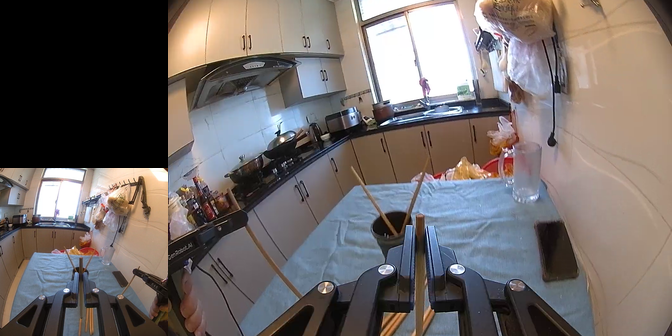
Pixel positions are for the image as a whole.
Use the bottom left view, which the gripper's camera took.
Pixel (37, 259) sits 52.5 cm from the camera.
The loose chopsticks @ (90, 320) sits 23.6 cm from the camera.
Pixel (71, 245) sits 165.3 cm from the camera.
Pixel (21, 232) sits 119.4 cm from the camera.
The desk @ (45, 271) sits 44.3 cm from the camera.
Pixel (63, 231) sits 146.3 cm from the camera.
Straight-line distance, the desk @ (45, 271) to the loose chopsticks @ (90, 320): 37.5 cm.
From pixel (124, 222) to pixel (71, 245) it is 117.6 cm.
